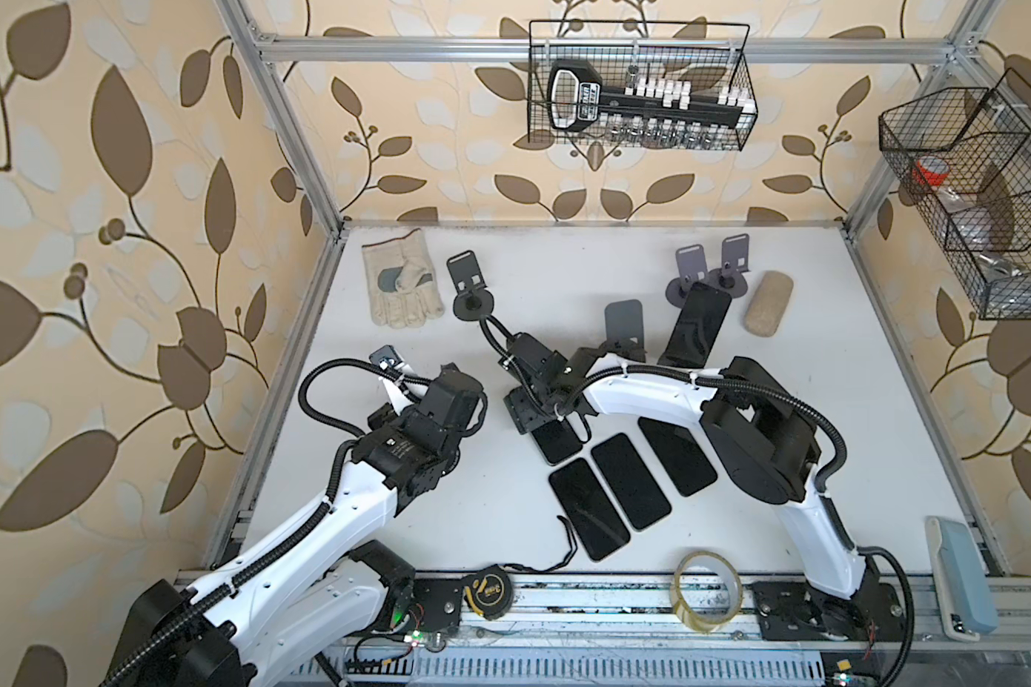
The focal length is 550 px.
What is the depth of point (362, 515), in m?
0.520
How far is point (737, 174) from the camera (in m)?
1.156
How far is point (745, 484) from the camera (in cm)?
54.9
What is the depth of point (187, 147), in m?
0.803
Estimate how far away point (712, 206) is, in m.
1.231
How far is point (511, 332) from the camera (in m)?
0.843
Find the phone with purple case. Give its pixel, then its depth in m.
(589, 510), 1.048 m
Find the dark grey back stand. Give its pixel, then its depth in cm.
(473, 301), 109.7 cm
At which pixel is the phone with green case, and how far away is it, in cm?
(617, 459), 88.9 cm
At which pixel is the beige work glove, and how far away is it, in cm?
(399, 273), 112.7 cm
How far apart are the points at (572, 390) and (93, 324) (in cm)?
56.8
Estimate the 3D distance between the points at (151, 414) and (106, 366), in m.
0.106
